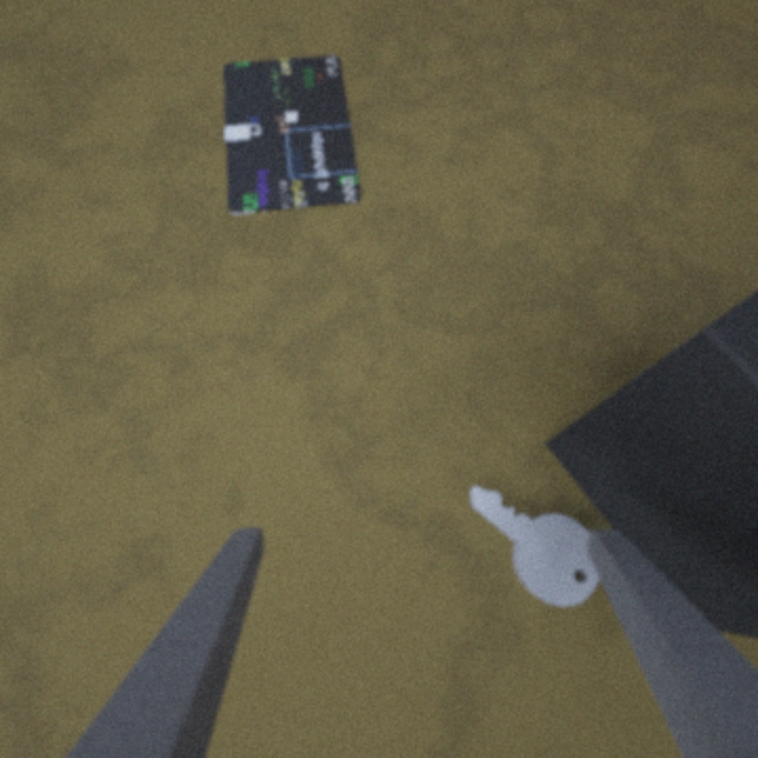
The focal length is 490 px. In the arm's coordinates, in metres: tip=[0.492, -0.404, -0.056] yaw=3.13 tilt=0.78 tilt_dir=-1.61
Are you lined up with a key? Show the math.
Key: at (544, 550)
Spot straight below the gripper: (413, 544)
Offset right in the image: about 0.039 m
Offset up in the image: about -0.002 m
Image right, in the arm's axes = (cos(yaw), sin(yaw)) = (cos(3.13), sin(3.13)) = (-1.000, 0.012)
Image up, in the arm's axes = (-sin(yaw), cos(yaw)) = (-0.012, -1.000)
Move = offset right * image right + offset up * image up = 0.039 * (-1.000, 0.012) + (-0.002) * (-0.012, -1.000) = (-0.039, 0.002) m
New position = tip + move = (0.492, -0.404) + (-0.039, 0.002) = (0.453, -0.402) m
Distance to move = sqrt((-0.039)^2 + 0.002^2) = 0.039 m
Lined up (within 0.02 m)? 0.039 >= 0.02, so no
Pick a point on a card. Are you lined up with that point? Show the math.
Card: at (289, 135)
Spot straight below the gripper: (413, 544)
Offset right in the image: about -0.051 m
Offset up in the image: about 0.166 m
Image right, in the arm's axes = (cos(yaw), sin(yaw)) = (cos(3.13), sin(3.13)) = (-1.000, 0.012)
Image up, in the arm's axes = (-sin(yaw), cos(yaw)) = (-0.012, -1.000)
Move = offset right * image right + offset up * image up = -0.051 * (-1.000, 0.012) + 0.166 * (-0.012, -1.000) = (0.049, -0.167) m
New position = tip + move = (0.492, -0.404) + (0.049, -0.167) = (0.541, -0.571) m
Distance to move = sqrt(0.049^2 + (-0.167)^2) = 0.174 m
Lined up (within 0.02 m)? 0.174 >= 0.02, so no
